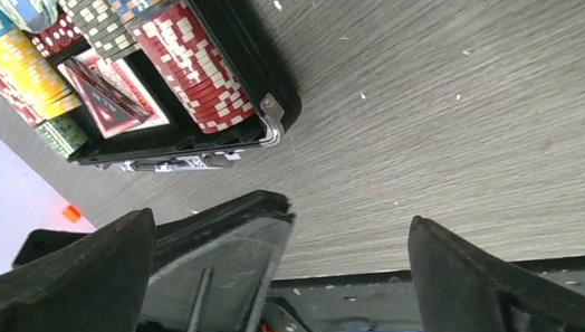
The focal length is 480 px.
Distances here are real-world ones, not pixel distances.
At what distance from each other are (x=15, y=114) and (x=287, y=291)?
382 mm

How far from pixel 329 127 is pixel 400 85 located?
5.9cm

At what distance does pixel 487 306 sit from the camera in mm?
91

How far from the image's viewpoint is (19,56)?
351 millimetres

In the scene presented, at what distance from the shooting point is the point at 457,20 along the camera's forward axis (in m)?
0.194

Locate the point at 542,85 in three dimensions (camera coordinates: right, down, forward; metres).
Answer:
(0.100, -0.032, 0.194)

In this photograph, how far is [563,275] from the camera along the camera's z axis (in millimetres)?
258

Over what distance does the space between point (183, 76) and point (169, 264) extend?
10.4 centimetres

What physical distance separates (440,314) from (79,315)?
8.3 cm

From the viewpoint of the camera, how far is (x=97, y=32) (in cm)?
25.5

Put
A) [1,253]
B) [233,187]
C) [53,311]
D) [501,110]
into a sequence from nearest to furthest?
1. [53,311]
2. [501,110]
3. [233,187]
4. [1,253]

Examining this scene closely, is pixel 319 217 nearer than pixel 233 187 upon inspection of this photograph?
Yes

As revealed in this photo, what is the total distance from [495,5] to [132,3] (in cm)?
15.6

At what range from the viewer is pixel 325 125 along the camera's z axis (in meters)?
0.281

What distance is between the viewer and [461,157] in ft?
0.791

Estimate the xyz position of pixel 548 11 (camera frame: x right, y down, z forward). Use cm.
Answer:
(9.2, -5.5, 17.3)

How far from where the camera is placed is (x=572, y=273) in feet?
0.832

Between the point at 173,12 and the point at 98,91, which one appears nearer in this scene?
the point at 173,12

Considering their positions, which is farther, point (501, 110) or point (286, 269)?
point (286, 269)

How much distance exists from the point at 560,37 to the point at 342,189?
0.165 meters

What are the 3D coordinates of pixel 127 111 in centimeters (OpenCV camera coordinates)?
(-11.2, -3.7, 32.7)

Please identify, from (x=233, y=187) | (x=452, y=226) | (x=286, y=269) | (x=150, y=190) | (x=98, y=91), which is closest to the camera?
(x=452, y=226)

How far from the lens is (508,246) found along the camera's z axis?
0.267 m
